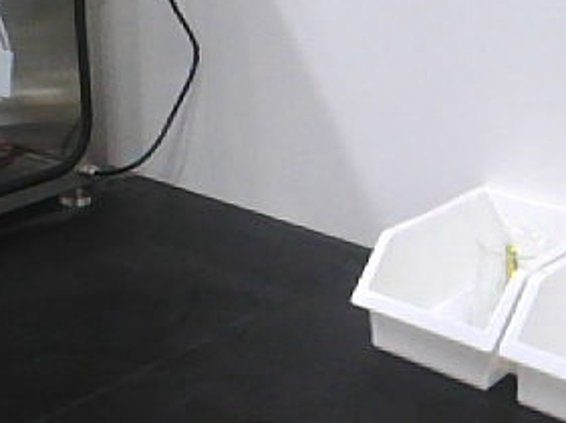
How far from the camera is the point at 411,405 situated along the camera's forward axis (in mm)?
892

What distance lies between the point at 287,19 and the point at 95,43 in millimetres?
268

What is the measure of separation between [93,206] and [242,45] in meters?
0.305

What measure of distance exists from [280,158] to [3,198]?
1.182ft

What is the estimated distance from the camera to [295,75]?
1.250 m

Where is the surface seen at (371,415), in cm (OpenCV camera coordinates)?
(7.8, 18.1, 87.6)

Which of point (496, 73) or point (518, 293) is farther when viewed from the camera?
point (496, 73)

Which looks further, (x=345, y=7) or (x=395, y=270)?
(x=345, y=7)

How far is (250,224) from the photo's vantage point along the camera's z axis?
4.295 feet

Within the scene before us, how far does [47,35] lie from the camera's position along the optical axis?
126.7 cm

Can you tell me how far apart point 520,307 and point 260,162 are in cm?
52.9

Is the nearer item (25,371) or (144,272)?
(25,371)

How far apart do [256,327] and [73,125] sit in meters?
0.450

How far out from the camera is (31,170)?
130.6cm

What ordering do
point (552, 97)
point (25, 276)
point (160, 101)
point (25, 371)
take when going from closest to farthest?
point (25, 371), point (552, 97), point (25, 276), point (160, 101)

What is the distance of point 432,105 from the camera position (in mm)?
1130

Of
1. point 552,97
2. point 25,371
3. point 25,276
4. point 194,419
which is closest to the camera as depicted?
point 194,419

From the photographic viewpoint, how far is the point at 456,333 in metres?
0.897

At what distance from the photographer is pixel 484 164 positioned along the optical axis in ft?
3.626

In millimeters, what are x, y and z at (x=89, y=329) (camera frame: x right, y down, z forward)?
(-200, 123, 1025)

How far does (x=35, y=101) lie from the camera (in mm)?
1286

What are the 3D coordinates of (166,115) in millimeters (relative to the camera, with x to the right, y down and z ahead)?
(-166, -136, 1419)

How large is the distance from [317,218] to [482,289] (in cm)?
32.1
